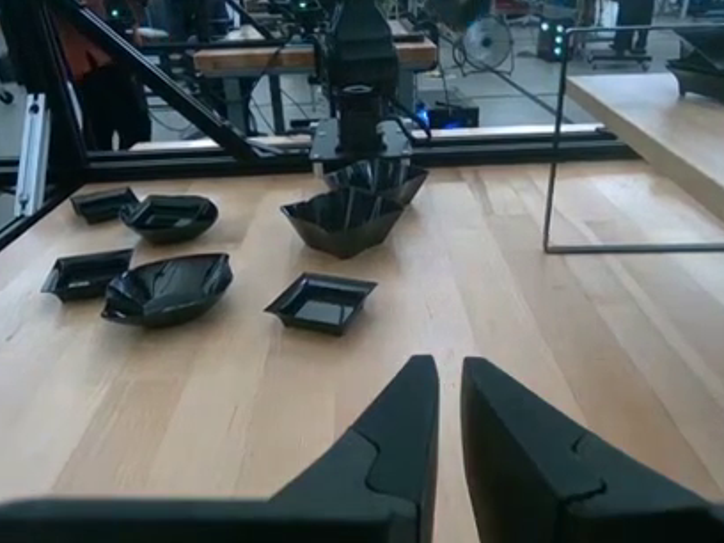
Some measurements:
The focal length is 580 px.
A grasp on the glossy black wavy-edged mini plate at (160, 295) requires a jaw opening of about eighty-nine millimetres.
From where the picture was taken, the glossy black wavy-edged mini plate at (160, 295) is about four hundred twenty-four millimetres away.
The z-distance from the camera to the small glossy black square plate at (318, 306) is four hundred twenty-eight millimetres.
